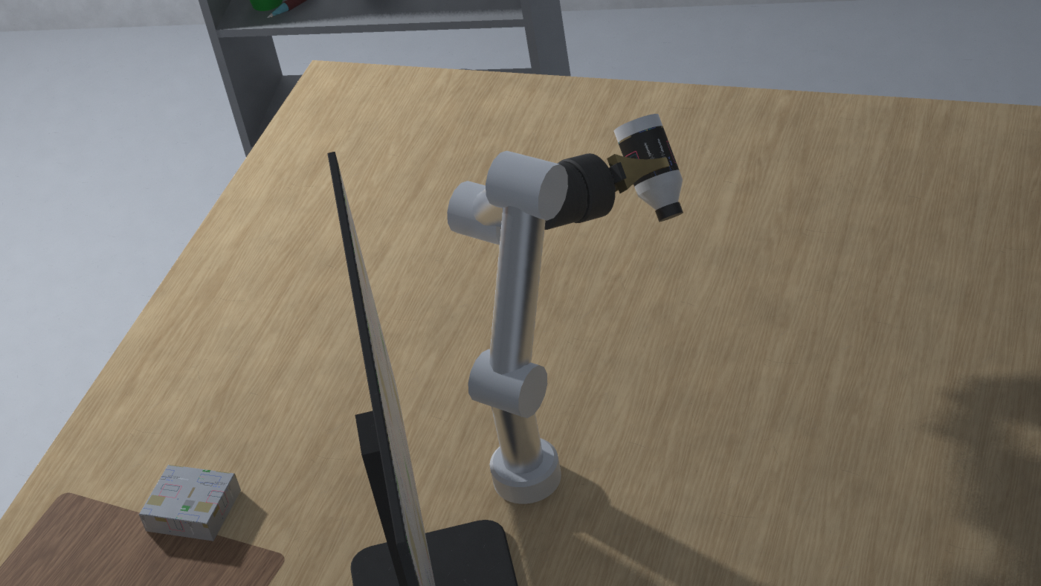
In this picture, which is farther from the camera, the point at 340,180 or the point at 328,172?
the point at 328,172

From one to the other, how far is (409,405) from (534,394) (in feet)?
0.885

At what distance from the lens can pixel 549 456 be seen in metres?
1.932

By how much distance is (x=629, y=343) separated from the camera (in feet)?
6.896

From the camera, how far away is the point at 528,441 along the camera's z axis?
189.0 cm

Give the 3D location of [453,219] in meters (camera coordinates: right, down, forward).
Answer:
(-0.072, -0.079, 1.889)

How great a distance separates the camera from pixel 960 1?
160.91 inches

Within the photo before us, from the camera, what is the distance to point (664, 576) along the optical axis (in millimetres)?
1828

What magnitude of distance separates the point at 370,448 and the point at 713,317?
62.0cm

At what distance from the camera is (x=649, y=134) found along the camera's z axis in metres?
2.006

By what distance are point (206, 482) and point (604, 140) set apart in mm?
764

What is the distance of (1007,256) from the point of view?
2.123 m

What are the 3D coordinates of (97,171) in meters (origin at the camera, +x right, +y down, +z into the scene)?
(-0.976, -0.281, 4.064)

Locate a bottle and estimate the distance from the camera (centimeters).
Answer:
[653,146], 200.5 centimeters

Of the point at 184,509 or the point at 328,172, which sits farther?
the point at 328,172

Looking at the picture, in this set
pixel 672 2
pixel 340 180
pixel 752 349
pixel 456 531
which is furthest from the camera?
pixel 672 2

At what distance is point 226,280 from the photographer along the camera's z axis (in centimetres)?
230.1

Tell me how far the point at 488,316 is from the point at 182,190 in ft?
6.368
